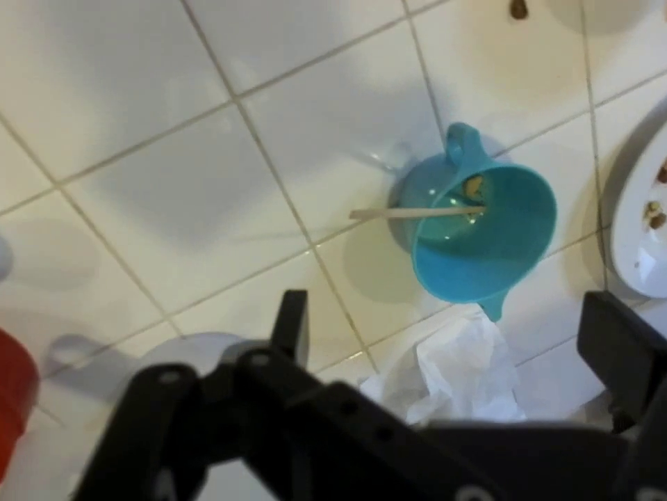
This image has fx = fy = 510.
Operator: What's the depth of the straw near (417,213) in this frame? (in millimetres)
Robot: 310mm
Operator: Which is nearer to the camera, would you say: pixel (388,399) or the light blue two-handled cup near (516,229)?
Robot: the light blue two-handled cup near (516,229)
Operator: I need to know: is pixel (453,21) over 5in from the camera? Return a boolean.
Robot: true
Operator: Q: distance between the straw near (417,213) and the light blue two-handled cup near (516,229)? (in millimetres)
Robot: 81mm
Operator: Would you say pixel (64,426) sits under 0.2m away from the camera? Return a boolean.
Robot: false
